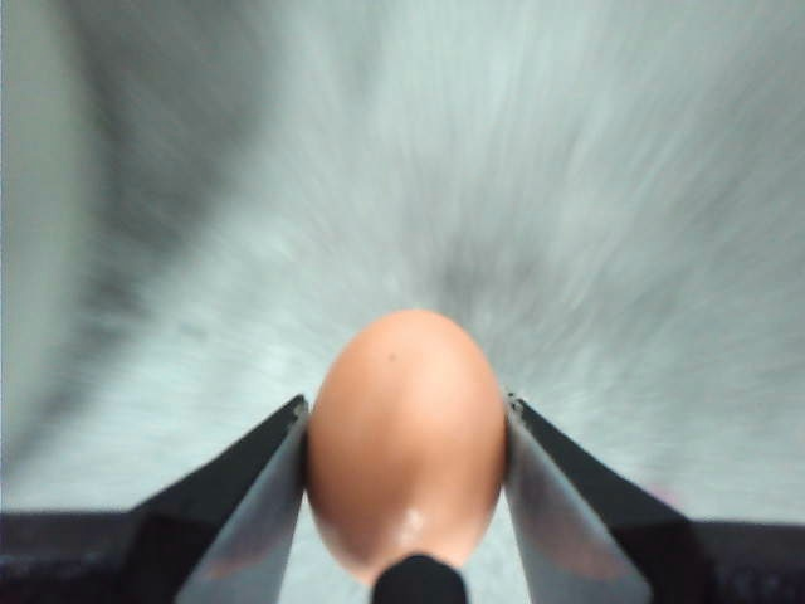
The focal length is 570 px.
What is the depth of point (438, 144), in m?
0.184
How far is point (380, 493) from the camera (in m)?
0.102
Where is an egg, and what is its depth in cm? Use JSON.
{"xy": [406, 464], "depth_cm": 10.2}
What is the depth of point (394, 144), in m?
0.185
